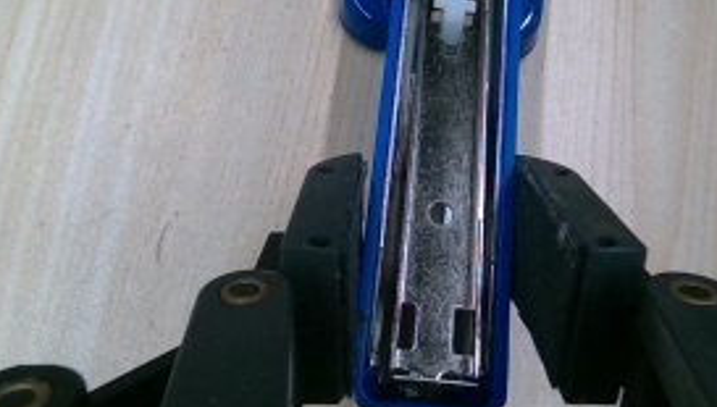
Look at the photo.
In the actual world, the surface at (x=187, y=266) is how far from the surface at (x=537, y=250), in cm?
7.9
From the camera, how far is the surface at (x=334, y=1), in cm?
14.7
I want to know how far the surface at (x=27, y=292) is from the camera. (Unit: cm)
12.7
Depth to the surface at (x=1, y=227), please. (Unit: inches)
5.2
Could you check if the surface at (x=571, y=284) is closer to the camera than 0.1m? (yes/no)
yes
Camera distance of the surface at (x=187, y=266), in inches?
5.1
